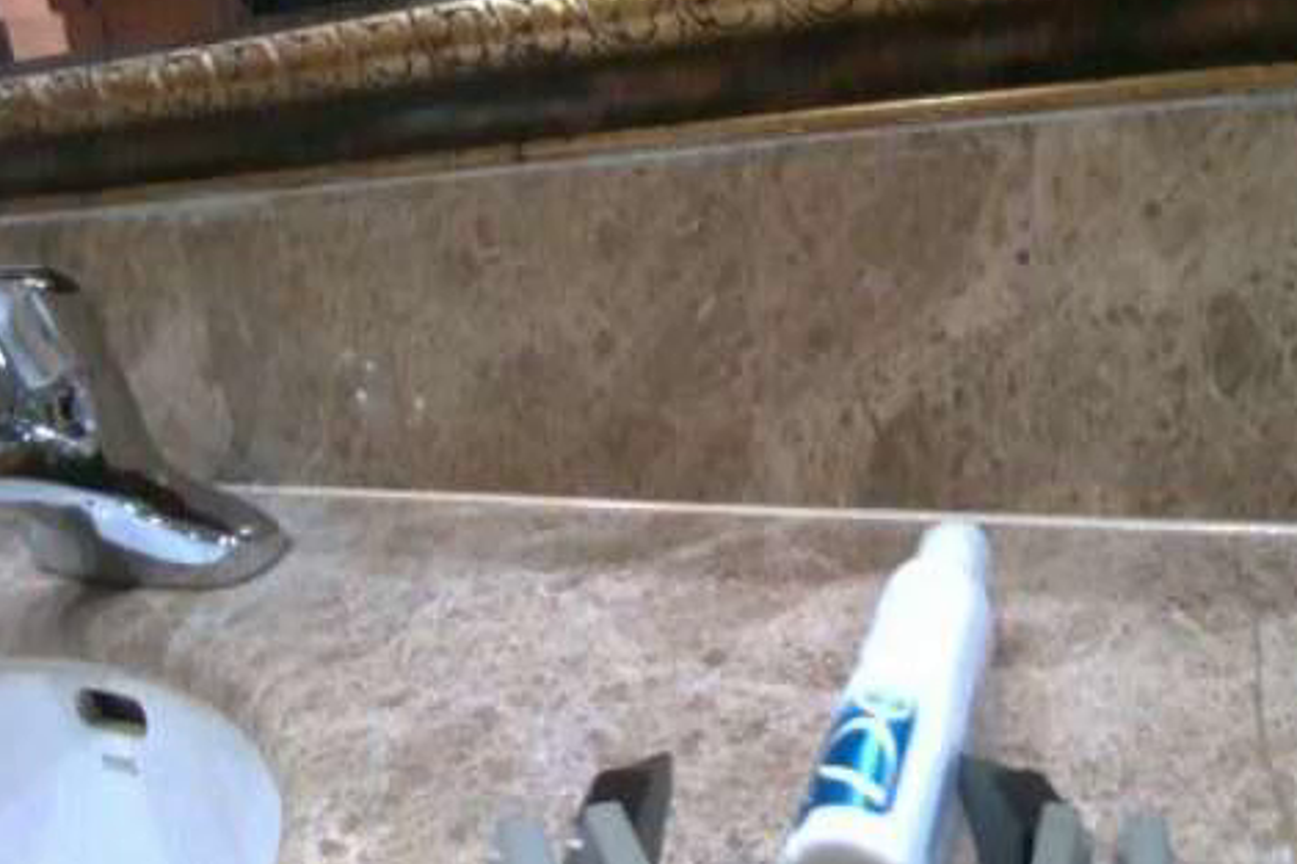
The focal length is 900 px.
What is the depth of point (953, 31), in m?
0.33
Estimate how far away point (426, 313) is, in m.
0.44
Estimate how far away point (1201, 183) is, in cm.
32.0
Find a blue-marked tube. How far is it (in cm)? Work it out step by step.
Location: (898, 716)
Endpoints: (838, 698), (971, 724)
Apparent size = sqrt((971 - 838)^2 + (724 - 698)^2) = 136 px
Real size ≈ 3.6 cm
Distance from the camera = focal length * real size / apparent size = 900 * 3.6 / 136 = 23.8 cm
